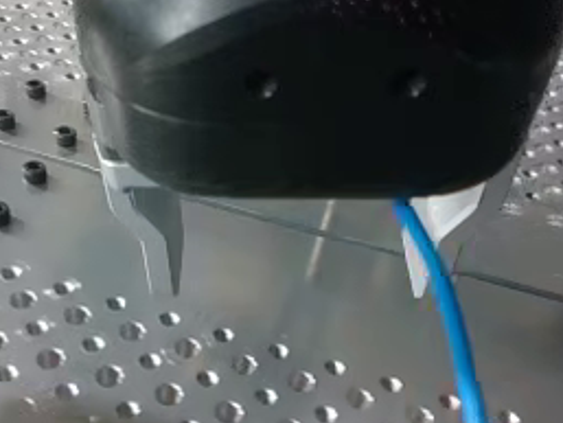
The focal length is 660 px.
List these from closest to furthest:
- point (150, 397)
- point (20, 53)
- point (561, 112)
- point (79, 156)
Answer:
point (150, 397), point (79, 156), point (20, 53), point (561, 112)

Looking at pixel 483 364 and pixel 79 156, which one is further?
pixel 79 156

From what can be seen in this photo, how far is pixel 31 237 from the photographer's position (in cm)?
25.2

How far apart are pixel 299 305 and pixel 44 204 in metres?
0.11

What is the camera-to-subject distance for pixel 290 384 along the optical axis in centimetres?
22.3

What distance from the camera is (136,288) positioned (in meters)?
0.24

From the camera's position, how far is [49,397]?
0.658 feet

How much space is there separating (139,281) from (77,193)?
56mm

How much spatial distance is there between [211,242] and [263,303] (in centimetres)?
3.8

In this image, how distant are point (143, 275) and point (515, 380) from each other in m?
0.14

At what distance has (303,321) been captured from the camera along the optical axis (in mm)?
247

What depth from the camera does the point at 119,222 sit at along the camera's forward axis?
0.27 m

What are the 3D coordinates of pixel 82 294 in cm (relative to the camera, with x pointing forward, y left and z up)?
(23.5, 7.2, -3.0)

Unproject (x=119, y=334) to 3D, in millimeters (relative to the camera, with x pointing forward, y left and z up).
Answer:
(225, 56, -42)

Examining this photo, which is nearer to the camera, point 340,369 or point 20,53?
point 340,369

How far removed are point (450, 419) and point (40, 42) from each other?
290 millimetres

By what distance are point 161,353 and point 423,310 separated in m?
0.10

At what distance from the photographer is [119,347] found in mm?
221

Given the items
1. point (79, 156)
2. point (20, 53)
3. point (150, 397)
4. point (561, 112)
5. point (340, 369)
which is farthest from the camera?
point (561, 112)

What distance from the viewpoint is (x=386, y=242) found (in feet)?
0.96

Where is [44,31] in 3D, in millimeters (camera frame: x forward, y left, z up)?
(380, 135, 103)

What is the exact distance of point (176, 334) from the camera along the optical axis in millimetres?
230
